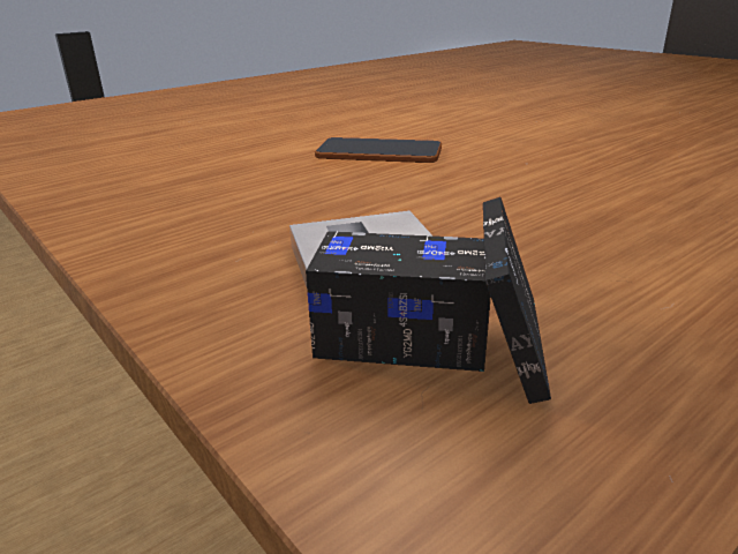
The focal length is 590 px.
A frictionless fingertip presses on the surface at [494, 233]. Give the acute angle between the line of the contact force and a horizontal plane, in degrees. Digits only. 69
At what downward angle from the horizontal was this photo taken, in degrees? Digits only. 28
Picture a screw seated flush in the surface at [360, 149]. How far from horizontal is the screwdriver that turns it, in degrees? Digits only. 88
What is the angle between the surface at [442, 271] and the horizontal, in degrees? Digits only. 0
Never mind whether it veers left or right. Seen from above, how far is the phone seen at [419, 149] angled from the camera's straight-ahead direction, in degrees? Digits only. 78
